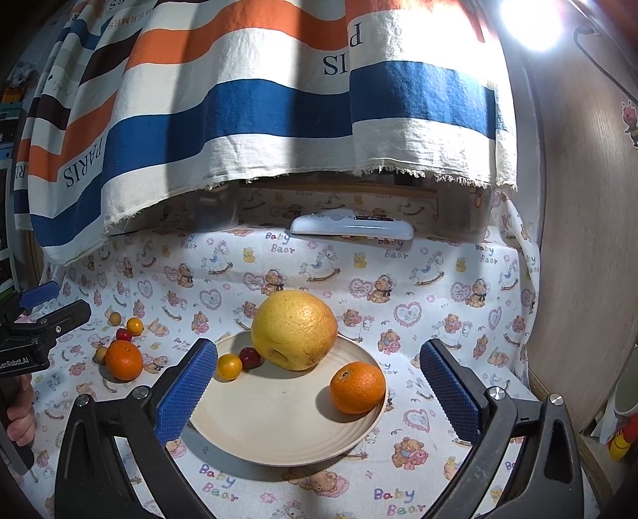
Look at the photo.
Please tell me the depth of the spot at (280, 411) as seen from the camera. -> 199 mm
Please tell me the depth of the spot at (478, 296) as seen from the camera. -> 269 mm
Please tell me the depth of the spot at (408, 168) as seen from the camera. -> 196 mm
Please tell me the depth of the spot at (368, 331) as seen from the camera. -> 306 mm
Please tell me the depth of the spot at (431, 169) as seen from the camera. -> 193 mm
